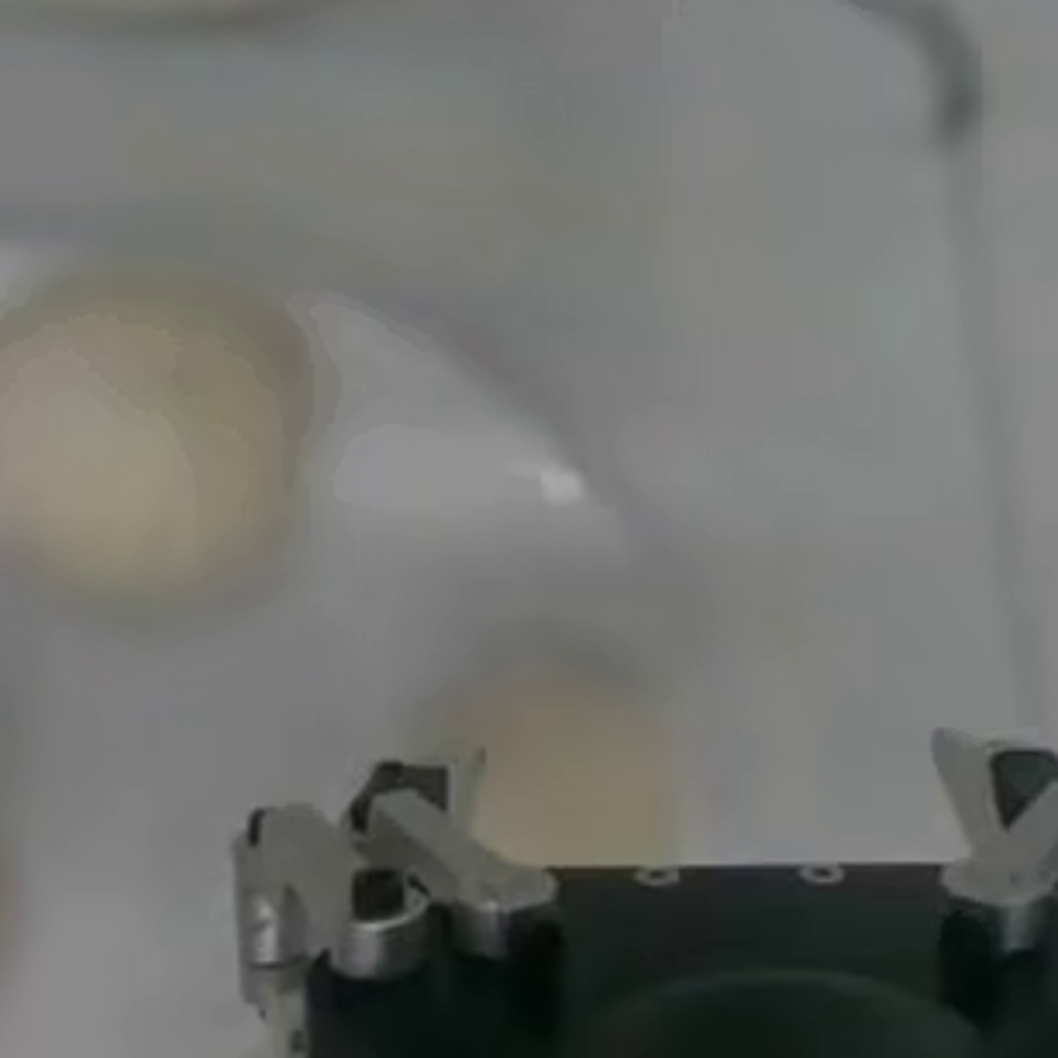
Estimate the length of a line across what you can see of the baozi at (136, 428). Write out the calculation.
Actual size ≈ 9.7 cm
Endpoints: (136, 270), (136, 601)
Size in pixels = 601 − 270 = 331 px
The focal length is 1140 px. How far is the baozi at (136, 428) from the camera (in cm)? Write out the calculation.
Distance = focal length × actual size / size in pixels = 1140 × 9.7 / 331 = 33.4 cm
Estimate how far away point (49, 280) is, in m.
0.315
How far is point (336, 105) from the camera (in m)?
0.359
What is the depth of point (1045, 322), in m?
0.442
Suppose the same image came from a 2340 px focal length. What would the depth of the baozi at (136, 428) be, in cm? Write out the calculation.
Distance = focal length × actual size / size in pixels = 2340 × 9.7 / 331 = 68.6 cm
